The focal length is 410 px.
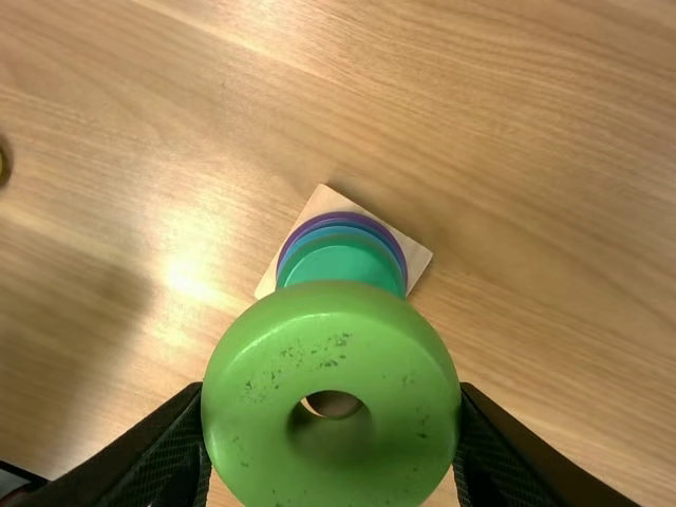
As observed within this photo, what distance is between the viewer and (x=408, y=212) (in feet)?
0.887

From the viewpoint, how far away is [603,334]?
0.905ft

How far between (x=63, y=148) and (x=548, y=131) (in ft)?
1.048

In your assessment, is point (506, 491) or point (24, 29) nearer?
point (506, 491)

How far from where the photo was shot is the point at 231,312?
28.2cm

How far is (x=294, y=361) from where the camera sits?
75 millimetres

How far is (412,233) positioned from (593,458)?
207 millimetres

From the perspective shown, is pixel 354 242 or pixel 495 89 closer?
pixel 354 242

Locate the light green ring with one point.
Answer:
(329, 338)

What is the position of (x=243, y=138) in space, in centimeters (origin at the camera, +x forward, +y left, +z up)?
(26.8, 5.7, 7.6)

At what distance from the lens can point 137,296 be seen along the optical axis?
0.929ft

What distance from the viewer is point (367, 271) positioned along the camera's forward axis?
0.168 metres

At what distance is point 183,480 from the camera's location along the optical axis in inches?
3.14

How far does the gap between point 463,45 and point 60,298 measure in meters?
0.319

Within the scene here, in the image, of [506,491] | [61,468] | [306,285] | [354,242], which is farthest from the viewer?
[61,468]

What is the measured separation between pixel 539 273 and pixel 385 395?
0.235 meters

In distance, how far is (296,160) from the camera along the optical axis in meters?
0.269

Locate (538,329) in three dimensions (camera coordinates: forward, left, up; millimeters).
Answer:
(277, -141, -50)
